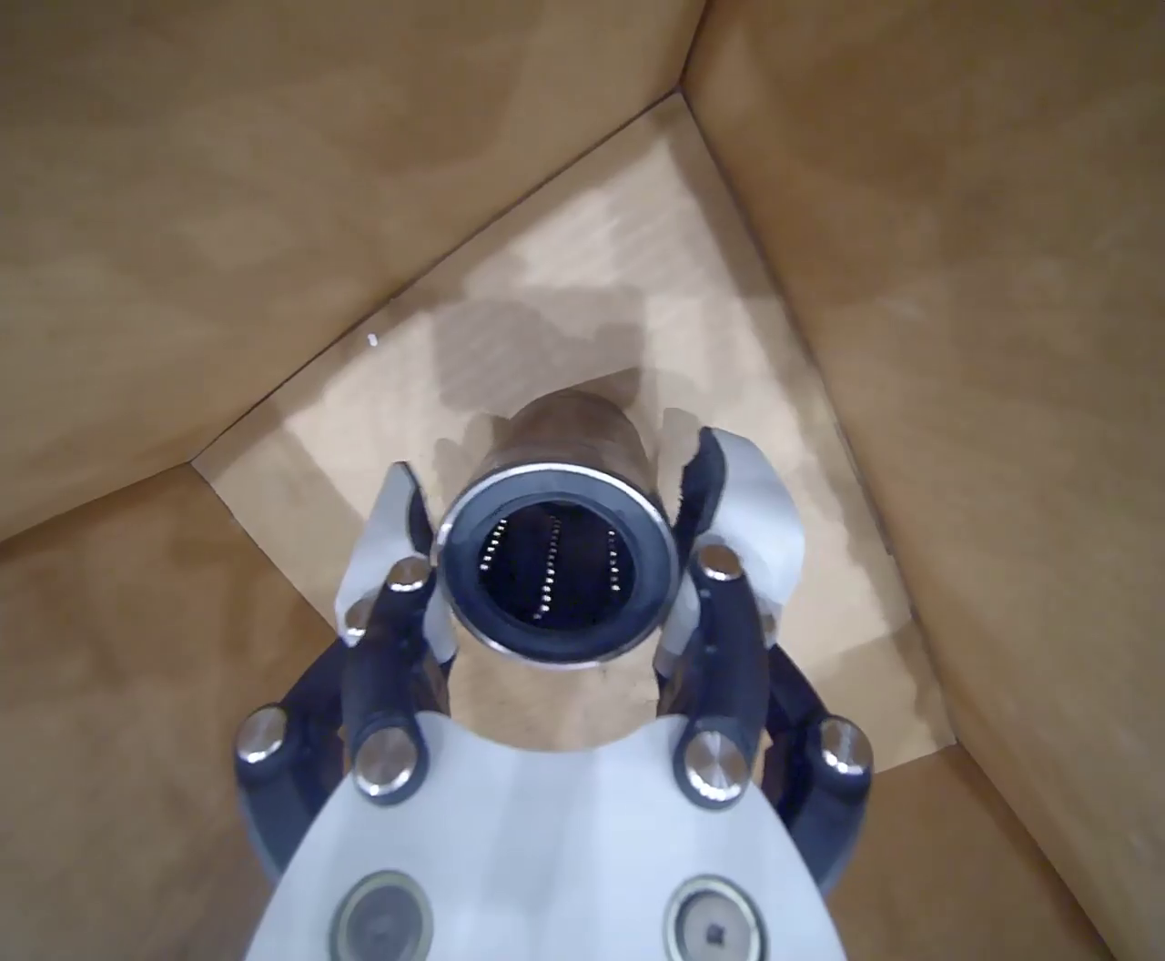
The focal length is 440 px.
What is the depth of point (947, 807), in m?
0.162
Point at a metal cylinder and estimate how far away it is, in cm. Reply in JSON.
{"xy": [556, 549], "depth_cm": 10.0}
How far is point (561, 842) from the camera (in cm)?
5.0
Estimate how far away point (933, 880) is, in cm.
14.5
